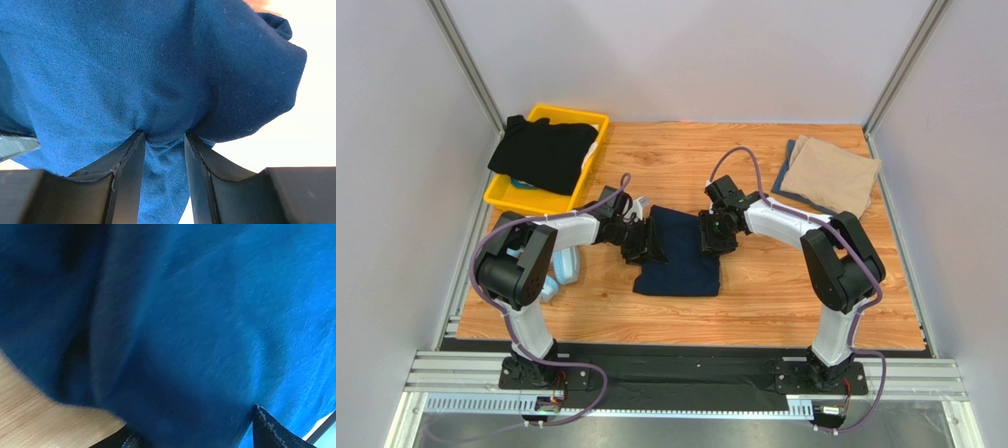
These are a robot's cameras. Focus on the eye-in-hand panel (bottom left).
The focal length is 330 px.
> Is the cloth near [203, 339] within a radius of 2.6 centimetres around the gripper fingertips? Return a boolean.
false
